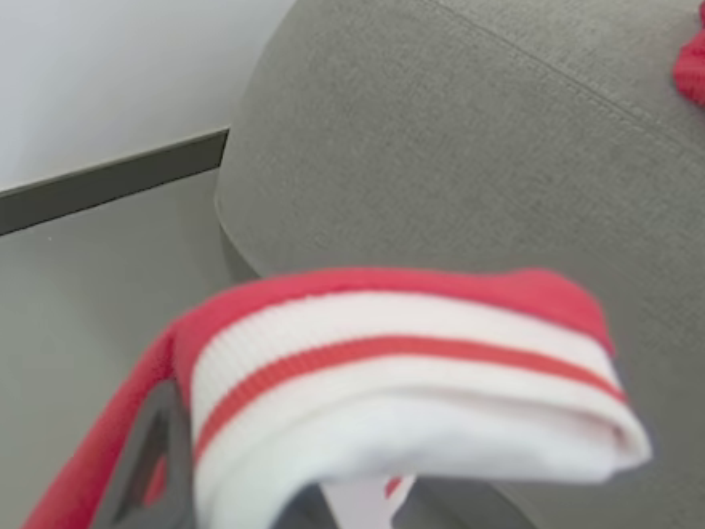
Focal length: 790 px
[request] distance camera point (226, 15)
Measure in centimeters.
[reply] 70.9 centimeters
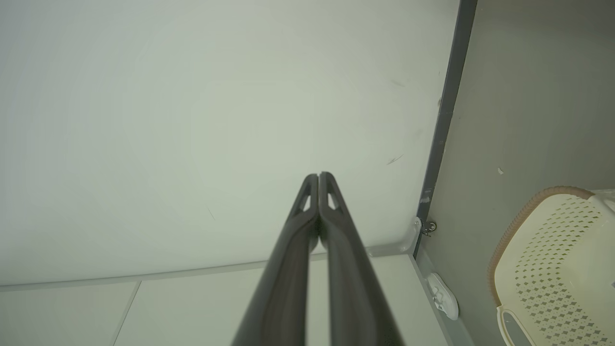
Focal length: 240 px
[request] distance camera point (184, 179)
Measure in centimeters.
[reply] 72.6 centimeters
